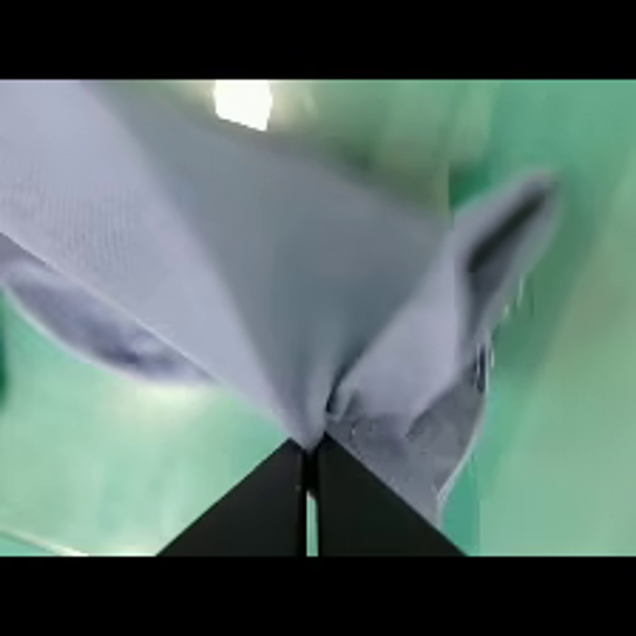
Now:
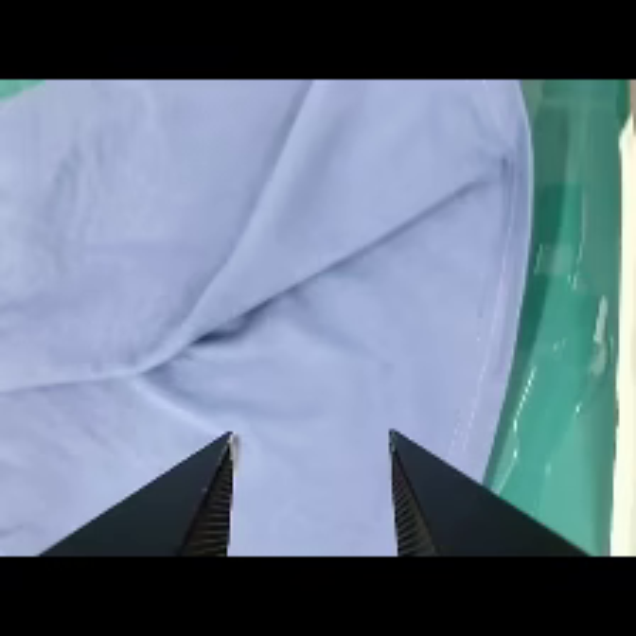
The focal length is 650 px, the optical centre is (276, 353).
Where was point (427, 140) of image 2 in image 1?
out of view
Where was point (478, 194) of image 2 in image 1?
out of view
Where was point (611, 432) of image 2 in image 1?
out of view
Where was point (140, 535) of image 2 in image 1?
on the gripper
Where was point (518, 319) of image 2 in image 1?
out of view
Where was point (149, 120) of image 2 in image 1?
out of view
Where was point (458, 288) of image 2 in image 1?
out of view
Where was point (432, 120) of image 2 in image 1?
out of view
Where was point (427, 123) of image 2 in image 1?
out of view
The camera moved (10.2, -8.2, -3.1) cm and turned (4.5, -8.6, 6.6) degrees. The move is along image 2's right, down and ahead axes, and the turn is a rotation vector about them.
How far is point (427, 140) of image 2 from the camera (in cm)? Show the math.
Same point in image 1: out of view, so can't triangulate
Estimated depth ≈ 33.2 cm
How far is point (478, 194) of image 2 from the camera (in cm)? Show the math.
Same point in image 1: out of view, so can't triangulate
Estimated depth ≈ 33.1 cm
